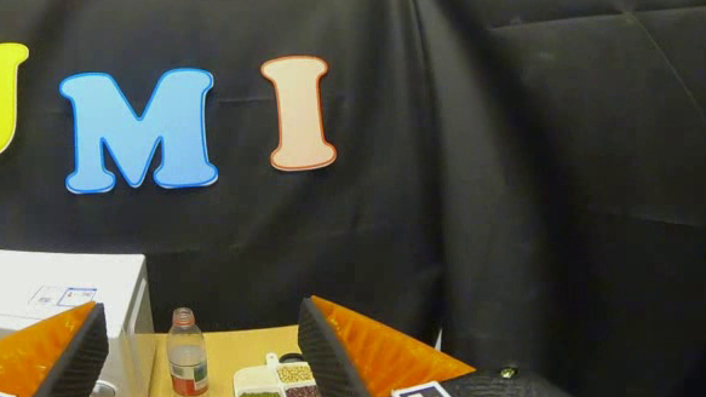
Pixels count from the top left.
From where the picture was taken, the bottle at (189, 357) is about 48 cm away.
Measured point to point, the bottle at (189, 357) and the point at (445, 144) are 72 cm apart.
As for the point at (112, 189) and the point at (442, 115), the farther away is the point at (442, 115).
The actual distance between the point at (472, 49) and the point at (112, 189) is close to 89 cm.
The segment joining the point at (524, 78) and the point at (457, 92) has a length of 18 cm.
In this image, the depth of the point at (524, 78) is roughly 72 cm.
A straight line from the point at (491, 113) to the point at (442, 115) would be 13 cm long.
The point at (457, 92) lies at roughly 86 cm from the camera.
